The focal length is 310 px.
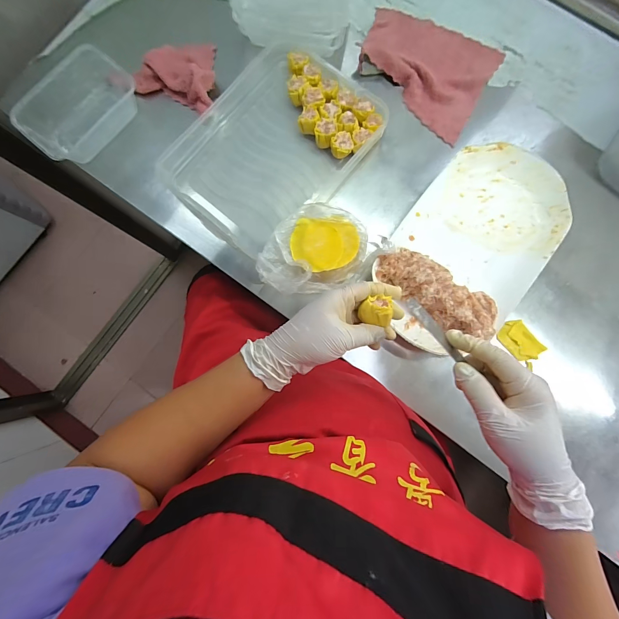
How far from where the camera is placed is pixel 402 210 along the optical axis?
491mm

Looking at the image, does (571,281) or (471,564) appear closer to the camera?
(471,564)

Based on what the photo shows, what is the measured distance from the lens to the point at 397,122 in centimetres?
52.6

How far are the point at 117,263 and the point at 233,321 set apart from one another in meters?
1.10

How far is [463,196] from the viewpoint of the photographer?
49.5 centimetres

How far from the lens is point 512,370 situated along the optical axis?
0.847 feet

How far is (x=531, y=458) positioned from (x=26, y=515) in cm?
36.9

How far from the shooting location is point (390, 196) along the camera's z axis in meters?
0.50

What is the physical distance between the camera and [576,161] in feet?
1.75

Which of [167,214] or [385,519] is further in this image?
[167,214]

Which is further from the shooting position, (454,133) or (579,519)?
(454,133)

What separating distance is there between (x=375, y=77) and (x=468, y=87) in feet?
0.53

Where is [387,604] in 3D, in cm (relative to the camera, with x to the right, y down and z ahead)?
(4.0, 15.1, 15.8)

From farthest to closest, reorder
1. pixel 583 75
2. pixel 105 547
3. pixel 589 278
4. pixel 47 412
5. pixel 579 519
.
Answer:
pixel 47 412, pixel 583 75, pixel 589 278, pixel 579 519, pixel 105 547

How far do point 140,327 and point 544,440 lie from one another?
4.646ft

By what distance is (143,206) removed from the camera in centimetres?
49.1

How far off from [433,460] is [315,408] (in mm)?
135

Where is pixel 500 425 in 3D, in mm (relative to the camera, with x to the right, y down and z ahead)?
(154, 94, 249)

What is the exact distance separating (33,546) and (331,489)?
175 millimetres

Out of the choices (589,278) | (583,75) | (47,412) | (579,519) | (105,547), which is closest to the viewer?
(105,547)

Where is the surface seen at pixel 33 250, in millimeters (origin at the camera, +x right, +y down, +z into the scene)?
(-1172, -249, 1308)

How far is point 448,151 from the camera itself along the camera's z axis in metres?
0.51

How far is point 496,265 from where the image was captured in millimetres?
477
